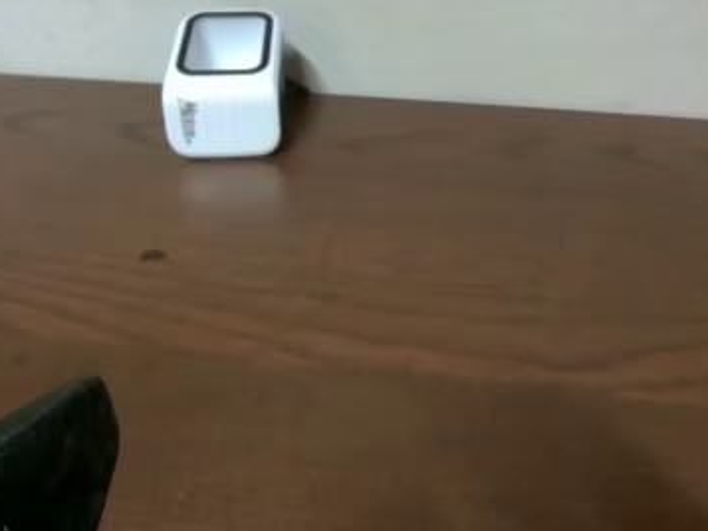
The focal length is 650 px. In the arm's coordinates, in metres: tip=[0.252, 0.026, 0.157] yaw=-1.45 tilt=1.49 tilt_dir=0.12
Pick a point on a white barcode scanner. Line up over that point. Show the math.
White barcode scanner: at (223, 82)
Where the gripper would land: below the image
Gap right in the image ~ -0.153 m
Gap up in the image ~ 0.391 m
Image right, in the arm's axes = (cos(yaw), sin(yaw)) = (cos(-1.45), sin(-1.45)) = (0.121, -0.993)
Image up, in the arm's axes = (-sin(yaw), cos(yaw)) = (0.993, 0.121)
Move = gap right * image right + gap up * image up = -0.153 * (0.121, -0.993) + 0.391 * (0.993, 0.121) = (0.370, 0.199) m
New position = tip + move = (0.252, 0.026) + (0.370, 0.199) = (0.622, 0.225) m
Length of the move = sqrt(0.370**2 + 0.199**2) = 0.420 m
Lined up before the move (within 0.02 m)? 0.420 >= 0.02, so no
